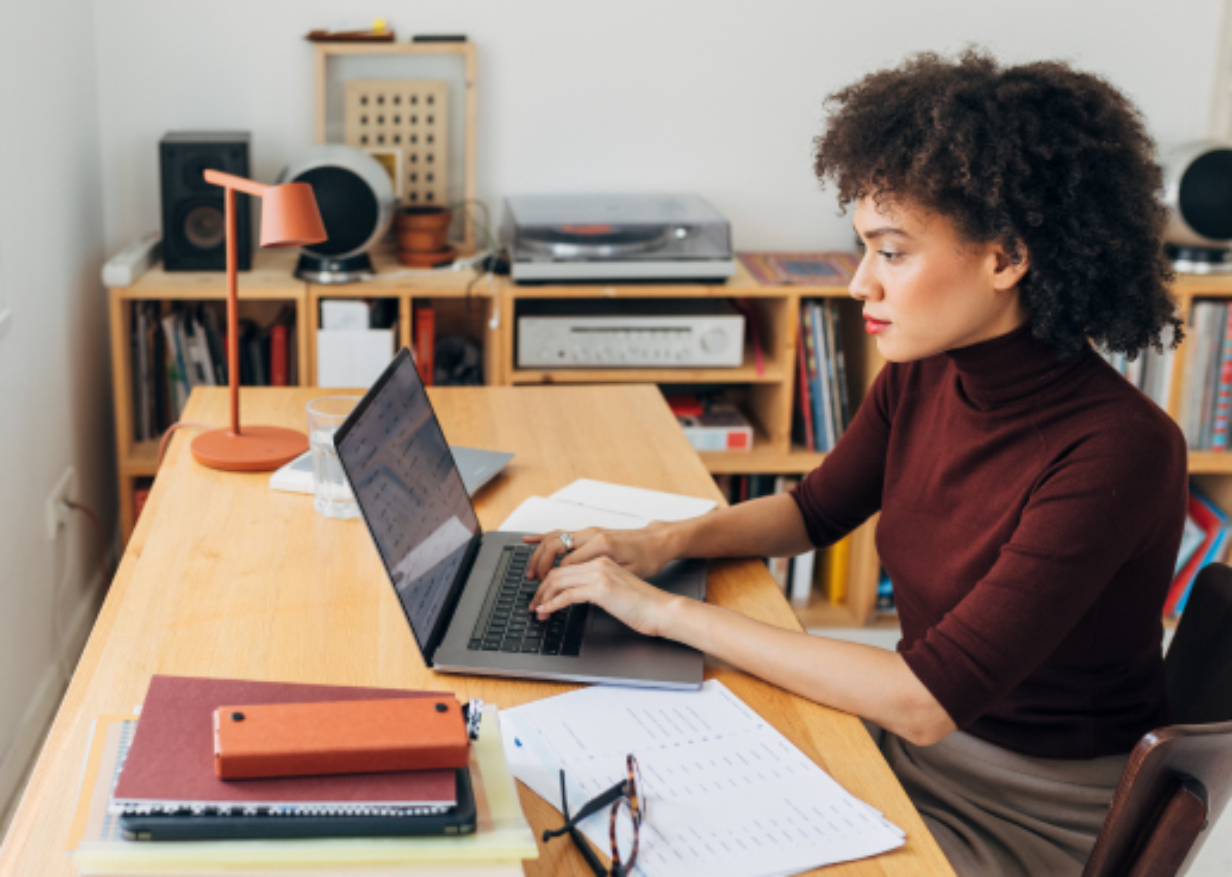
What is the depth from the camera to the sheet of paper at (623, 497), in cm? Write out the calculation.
Edge pixels: (559, 489), (703, 514)
Actual size across the view ≈ 19.0 cm
Apparent size = sqrt((703 - 559)^2 + (514 - 489)^2) = 146 px
Focal length ≈ 1220 px
Depth = focal length * actual size / apparent size = 1220 * 19.0 / 146 = 158.8 cm
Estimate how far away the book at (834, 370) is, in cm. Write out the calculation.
Edge pixels: (827, 300), (840, 438)
Actual size across the view ≈ 31.5 cm
Apparent size = sqrt((840 - 827)^2 + (438 - 300)^2) = 139 px
Depth = focal length * actual size / apparent size = 1220 * 31.5 / 139 = 276.5 cm
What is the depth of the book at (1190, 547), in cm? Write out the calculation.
Edge pixels: (1190, 515), (1176, 575)
Actual size across the view ≈ 14.8 cm
Apparent size = sqrt((1190 - 1176)^2 + (575 - 515)^2) = 62 px
Depth = focal length * actual size / apparent size = 1220 * 14.8 / 62 = 291.2 cm
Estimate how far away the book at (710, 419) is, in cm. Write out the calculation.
Edge pixels: (667, 399), (751, 448)
Actual size across the view ≈ 22.1 cm
Apparent size = sqrt((751 - 667)^2 + (448 - 399)^2) = 97 px
Depth = focal length * actual size / apparent size = 1220 * 22.1 / 97 = 278.0 cm
